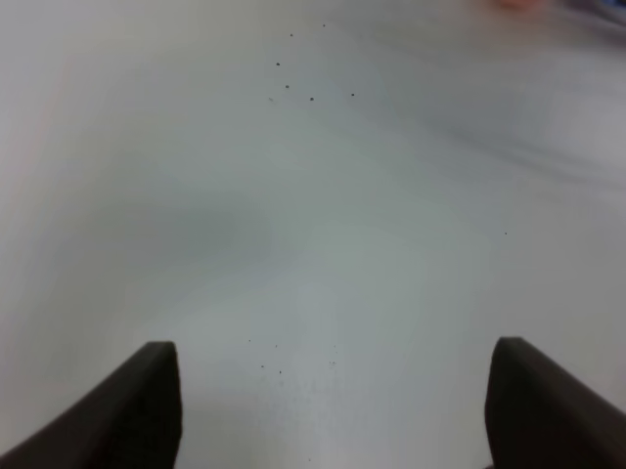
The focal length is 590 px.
Question: Next: depth of the point at <461, 110> minus depth of the point at <455, 432>.
Answer: approximately 14.6 centimetres

Question: Any idea how far the point at <395, 139> is from the point at <514, 368>?
Answer: approximately 36.0 centimetres

Question: For this image, is the point at <395, 139> less than 30 centimetres away from the camera?
Answer: no

Question: Camera-to-point at <514, 368> range?
Answer: approximately 10.8 centimetres

Question: does the point at <201, 32> exceed 95 centimetres in distance from the camera
Answer: no

Question: Calculate the distance from the point at <461, 110> to the point at <299, 318>.
Answer: approximately 22.4 centimetres

Question: i need the depth for the point at <299, 318>
Answer: approximately 36.2 centimetres

